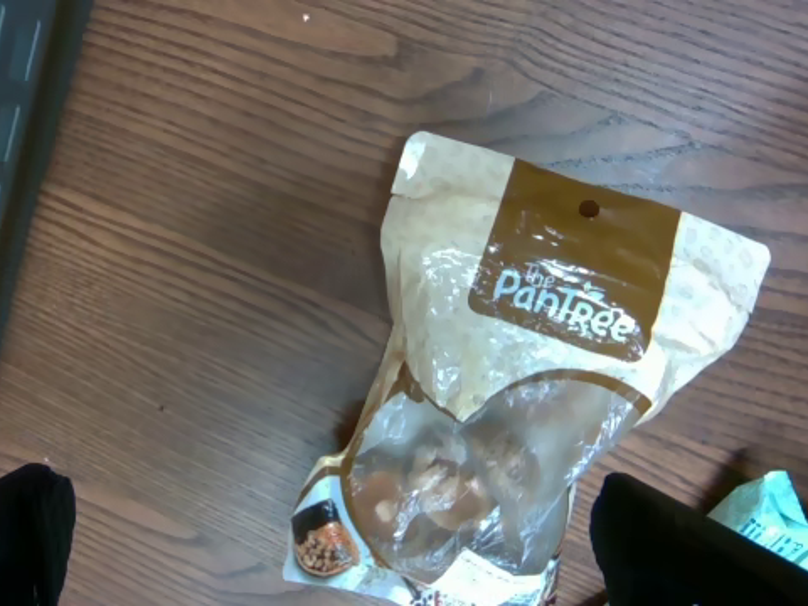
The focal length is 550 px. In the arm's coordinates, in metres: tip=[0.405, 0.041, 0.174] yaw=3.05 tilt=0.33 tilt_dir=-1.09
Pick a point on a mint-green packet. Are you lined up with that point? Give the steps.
Mint-green packet: pixel (760, 510)
Going straight down, the gripper lands at: (390, 320)
Error right in the image ~ 0.155 m
Error up in the image ~ -0.072 m
Image right, in the arm's axes = (cos(yaw), sin(yaw)) = (cos(3.05), sin(3.05)) = (-0.996, 0.091)
Image up, in the arm's axes = (-sin(yaw), cos(yaw)) = (-0.091, -0.996)
Move = error right * image right + error up * image up = 0.155 * (-0.996, 0.091) + (-0.072) * (-0.091, -0.996) = (-0.148, 0.086) m
New position = tip + move = (0.405, 0.041) + (-0.148, 0.086) = (0.257, 0.127) m
Distance to move = sqrt((-0.148)**2 + 0.086**2) = 0.171 m
Lined up (within 0.02 m)? 0.171 >= 0.02, so no
